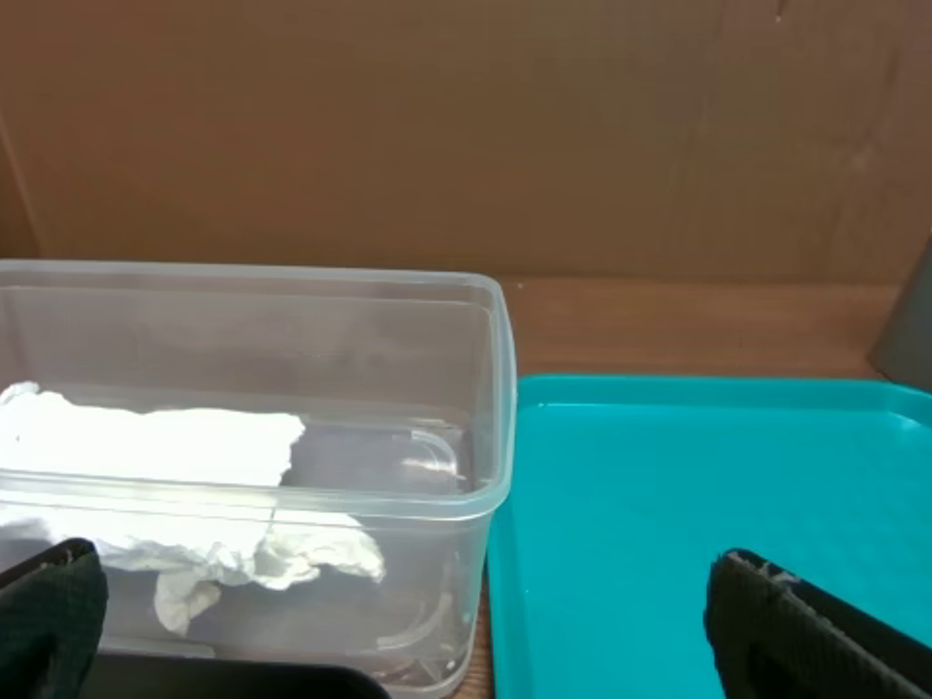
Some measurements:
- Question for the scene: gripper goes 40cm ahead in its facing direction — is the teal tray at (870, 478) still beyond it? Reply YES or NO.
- NO
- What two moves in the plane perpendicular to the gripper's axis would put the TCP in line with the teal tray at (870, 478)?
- The gripper should go 25.9cm right and 14.6cm down.
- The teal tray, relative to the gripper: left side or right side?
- The teal tray? right.
